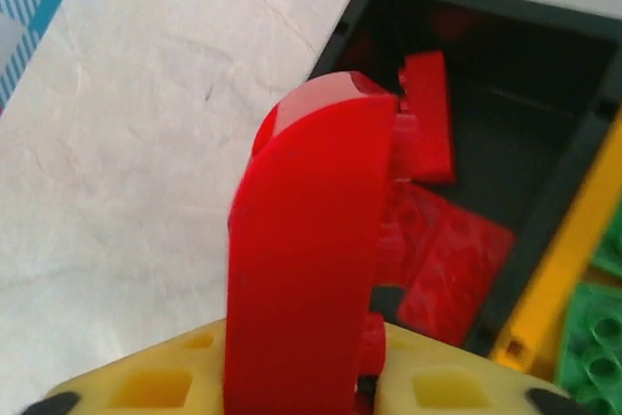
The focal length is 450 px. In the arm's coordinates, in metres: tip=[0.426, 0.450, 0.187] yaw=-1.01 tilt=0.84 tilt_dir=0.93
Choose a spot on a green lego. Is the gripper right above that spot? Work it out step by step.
Green lego: pixel (606, 370)
Where the gripper would land: (417, 327)
Offset right in the image ≈ 0.078 m
Offset up in the image ≈ -0.017 m
Image right, in the arm's axes = (cos(yaw), sin(yaw)) = (cos(-1.01), sin(-1.01)) = (0.532, -0.847)
Image up, in the arm's axes = (-sin(yaw), cos(yaw)) = (0.847, 0.532)
Move = offset right × image right + offset up × image up = 0.078 × (0.532, -0.847) + (-0.017) × (0.847, 0.532) = (0.027, -0.075) m
New position = tip + move = (0.426, 0.450) + (0.027, -0.075) = (0.453, 0.375) m
Length of the move = √(0.027² + (-0.075)²) = 0.080 m
Lined up (within 0.02 m)? 0.080 ≥ 0.02, so no
